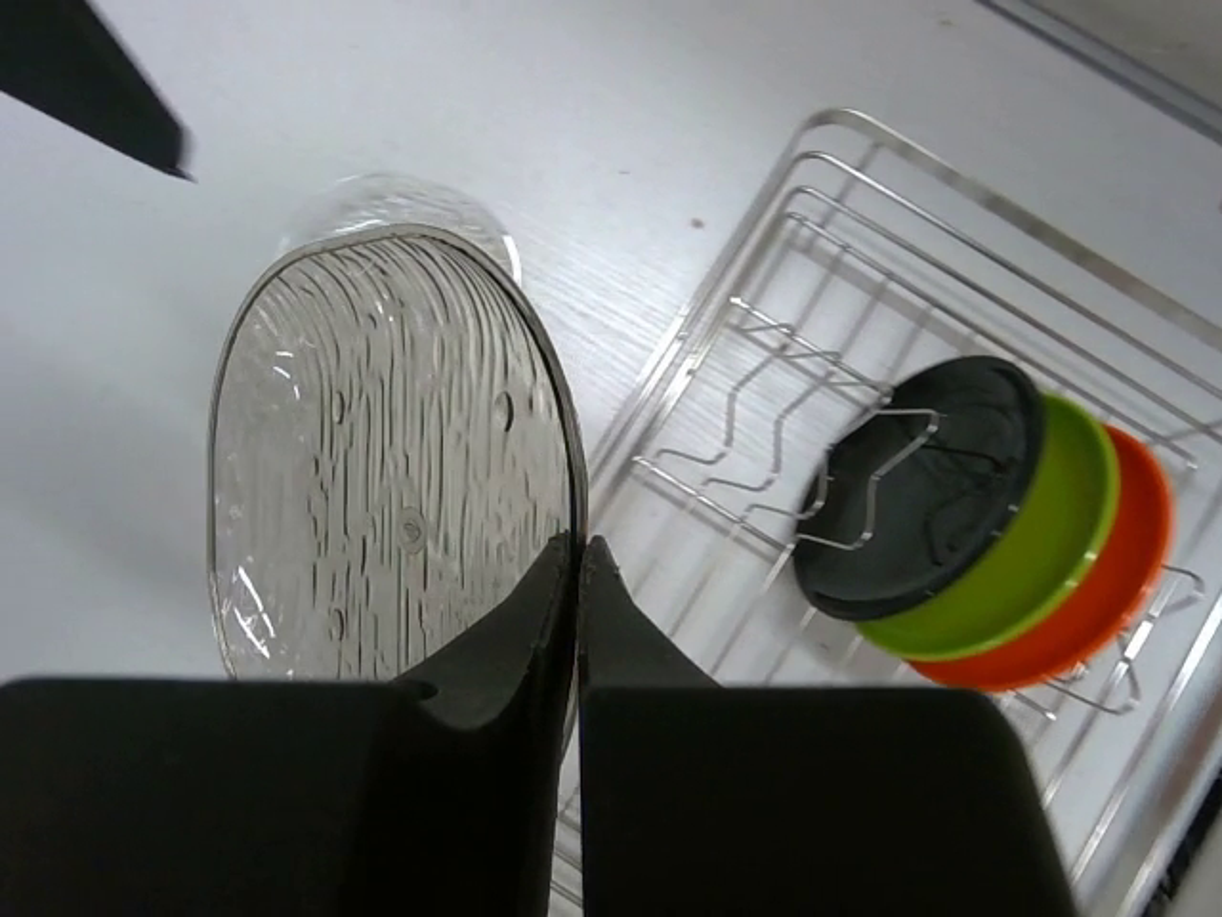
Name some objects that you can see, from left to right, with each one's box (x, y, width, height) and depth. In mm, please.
1. clear glass: [208, 235, 363, 443], 194 mm
2. clear glass: [281, 174, 240, 111], 459 mm
3. metal dish rack: [592, 109, 630, 795], 436 mm
4. black bowl: [794, 357, 250, 264], 367 mm
5. green bowl: [857, 395, 262, 266], 322 mm
6. orange bowl: [909, 426, 263, 266], 306 mm

